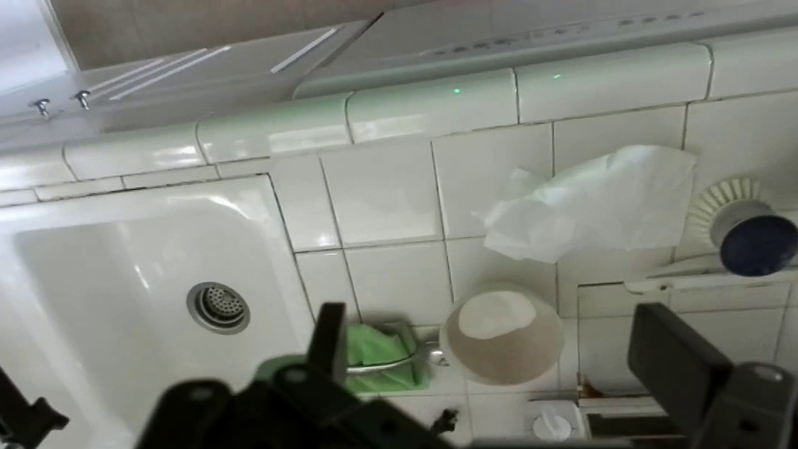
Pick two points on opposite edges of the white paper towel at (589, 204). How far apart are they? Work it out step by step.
Real size ≈ 20.0 cm
Opposite edges: (482, 219), (691, 190)
Apparent size = √((691 − 482)² + (219 − 190)²) = 211 px
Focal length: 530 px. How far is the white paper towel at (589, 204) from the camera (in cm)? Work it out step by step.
Depth = focal length × real size / apparent size = 530 × 20.0 / 211 = 50.2 cm
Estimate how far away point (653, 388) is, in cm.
14.9
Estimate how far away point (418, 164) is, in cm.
52.3
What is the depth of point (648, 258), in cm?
54.1
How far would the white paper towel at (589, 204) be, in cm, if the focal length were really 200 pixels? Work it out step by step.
Depth = focal length × real size / apparent size = 200 × 20.0 / 211 = 19.0 cm
